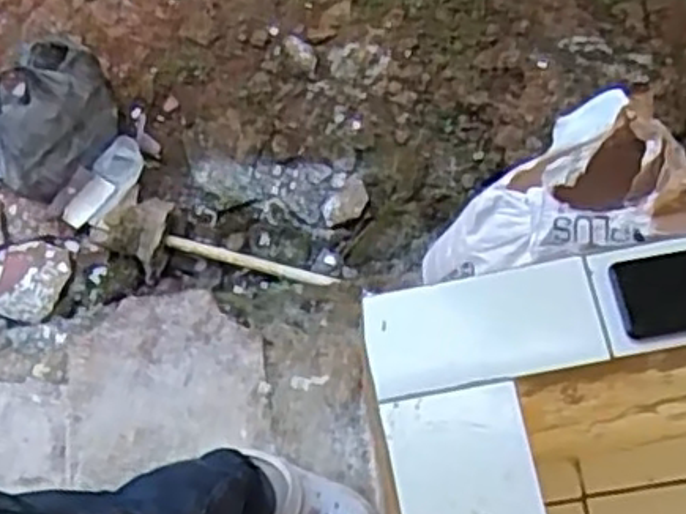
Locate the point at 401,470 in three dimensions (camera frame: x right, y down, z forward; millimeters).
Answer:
(51, 185, 812)

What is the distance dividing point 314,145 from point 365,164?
0.107 metres

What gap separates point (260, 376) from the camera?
1.461m

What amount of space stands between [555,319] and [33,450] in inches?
36.28

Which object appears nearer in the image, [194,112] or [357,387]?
[357,387]

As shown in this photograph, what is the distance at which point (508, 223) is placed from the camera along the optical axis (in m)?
1.085

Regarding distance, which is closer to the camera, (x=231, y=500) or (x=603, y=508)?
(x=231, y=500)

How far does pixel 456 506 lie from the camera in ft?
2.600

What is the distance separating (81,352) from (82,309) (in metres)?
0.122

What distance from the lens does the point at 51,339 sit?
152.9 cm

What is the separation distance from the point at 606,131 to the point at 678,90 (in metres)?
0.719

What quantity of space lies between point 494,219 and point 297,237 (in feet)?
2.149

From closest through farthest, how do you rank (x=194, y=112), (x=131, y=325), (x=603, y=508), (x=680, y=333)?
1. (x=680, y=333)
2. (x=603, y=508)
3. (x=131, y=325)
4. (x=194, y=112)

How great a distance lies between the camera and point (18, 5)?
6.413ft

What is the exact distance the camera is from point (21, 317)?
1.622 m

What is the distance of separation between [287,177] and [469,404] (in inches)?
38.00

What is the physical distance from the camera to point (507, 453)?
805mm

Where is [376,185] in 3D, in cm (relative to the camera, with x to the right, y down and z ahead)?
(6.0, -13.0, 169.5)

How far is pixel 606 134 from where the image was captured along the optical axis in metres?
1.050

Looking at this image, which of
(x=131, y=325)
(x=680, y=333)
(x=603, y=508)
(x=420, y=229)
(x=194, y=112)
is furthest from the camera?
(x=194, y=112)

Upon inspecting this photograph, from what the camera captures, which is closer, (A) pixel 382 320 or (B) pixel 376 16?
(A) pixel 382 320

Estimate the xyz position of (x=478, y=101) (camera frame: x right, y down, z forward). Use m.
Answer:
(0.248, -0.284, 1.704)

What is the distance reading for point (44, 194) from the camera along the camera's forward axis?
1.687 meters
